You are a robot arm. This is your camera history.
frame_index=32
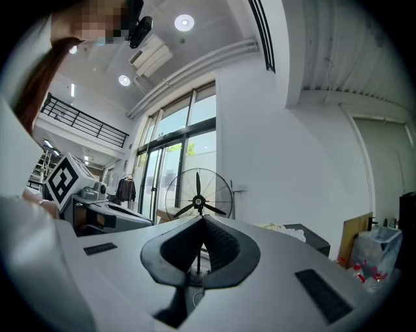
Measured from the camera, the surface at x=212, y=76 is 2.3 m away.
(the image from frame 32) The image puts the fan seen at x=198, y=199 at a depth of 1.0 m.
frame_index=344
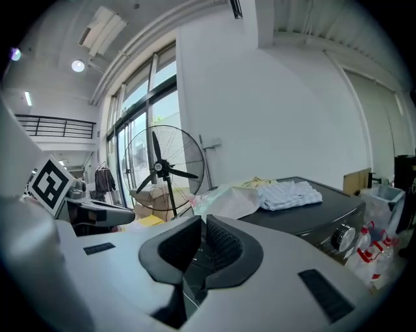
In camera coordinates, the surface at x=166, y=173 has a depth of 0.8 m.
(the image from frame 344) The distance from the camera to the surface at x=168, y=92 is 1.5 m.
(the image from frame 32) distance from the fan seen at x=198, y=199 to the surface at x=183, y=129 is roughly 1.9 m
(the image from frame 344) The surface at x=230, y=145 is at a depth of 0.9 m.
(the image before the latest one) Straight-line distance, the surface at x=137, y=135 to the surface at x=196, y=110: 2.7 m.
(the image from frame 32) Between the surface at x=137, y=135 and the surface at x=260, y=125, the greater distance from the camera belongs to the surface at x=137, y=135.
